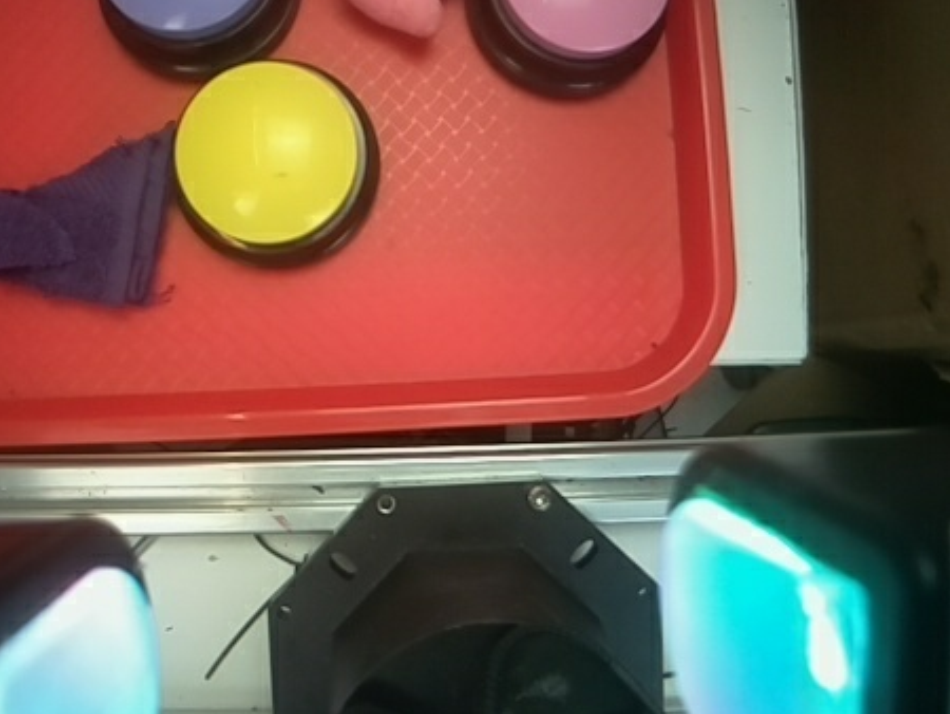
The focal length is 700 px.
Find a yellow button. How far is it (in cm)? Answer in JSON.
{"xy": [273, 155], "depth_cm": 25.9}
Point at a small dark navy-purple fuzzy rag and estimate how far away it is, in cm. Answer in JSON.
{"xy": [58, 233], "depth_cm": 27.3}
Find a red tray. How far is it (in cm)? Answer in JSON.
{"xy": [467, 322], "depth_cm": 29.4}
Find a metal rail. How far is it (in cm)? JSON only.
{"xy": [300, 467], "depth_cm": 27.6}
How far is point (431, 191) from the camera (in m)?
0.29
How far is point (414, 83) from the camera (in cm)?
29.7
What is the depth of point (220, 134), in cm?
26.0
